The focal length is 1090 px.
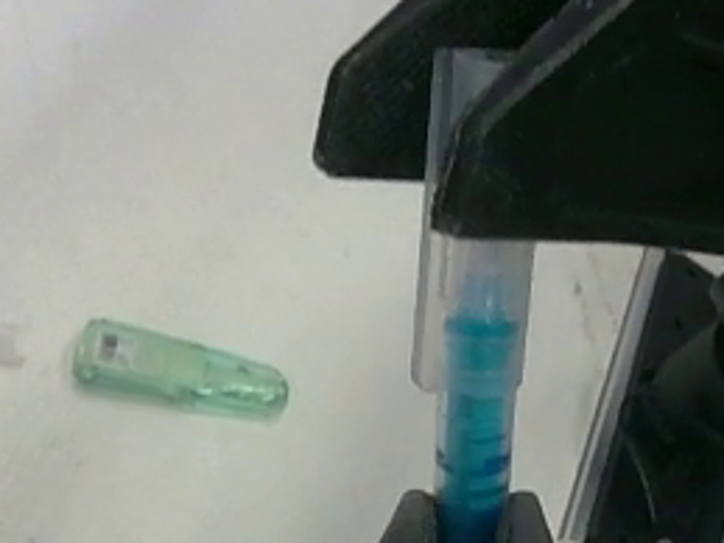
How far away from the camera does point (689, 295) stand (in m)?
0.592

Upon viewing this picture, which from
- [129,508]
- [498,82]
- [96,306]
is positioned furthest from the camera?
[96,306]

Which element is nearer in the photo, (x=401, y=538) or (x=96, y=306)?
(x=401, y=538)

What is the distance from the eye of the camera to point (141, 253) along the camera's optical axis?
485 millimetres

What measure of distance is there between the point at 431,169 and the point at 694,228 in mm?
40

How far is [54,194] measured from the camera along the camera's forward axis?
0.484 metres

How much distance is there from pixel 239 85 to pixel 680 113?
1.434 feet

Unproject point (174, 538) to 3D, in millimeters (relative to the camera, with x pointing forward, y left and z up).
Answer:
(427, 71, -103)

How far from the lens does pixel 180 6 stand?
565 millimetres

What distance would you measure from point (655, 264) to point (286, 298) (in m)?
0.222

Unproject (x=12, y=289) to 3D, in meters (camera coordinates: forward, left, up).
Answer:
(0.455, 0.136, -0.008)

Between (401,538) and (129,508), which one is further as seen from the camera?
(129,508)

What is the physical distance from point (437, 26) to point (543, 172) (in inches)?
0.93

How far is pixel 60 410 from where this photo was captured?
0.437 m

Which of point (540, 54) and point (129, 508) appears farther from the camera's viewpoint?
point (129, 508)

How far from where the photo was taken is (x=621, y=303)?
1.931 ft

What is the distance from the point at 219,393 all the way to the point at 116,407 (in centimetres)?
4.0

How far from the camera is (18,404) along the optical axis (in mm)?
431

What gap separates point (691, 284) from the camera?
1.964 ft

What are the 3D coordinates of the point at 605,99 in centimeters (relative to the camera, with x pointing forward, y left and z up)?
(12.8, -2.9, 2.0)

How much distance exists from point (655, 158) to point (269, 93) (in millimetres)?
440

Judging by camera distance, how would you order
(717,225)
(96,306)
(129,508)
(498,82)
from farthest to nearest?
(96,306) > (129,508) > (717,225) > (498,82)

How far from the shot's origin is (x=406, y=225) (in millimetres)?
554
